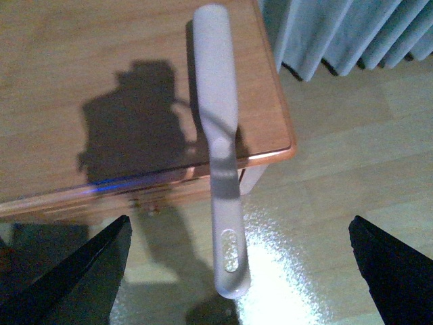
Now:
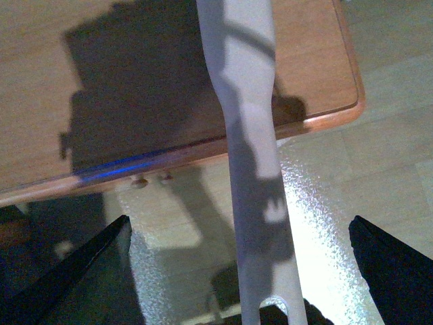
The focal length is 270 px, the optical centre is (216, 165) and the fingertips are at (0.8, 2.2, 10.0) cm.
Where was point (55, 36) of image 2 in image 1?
[90, 96]
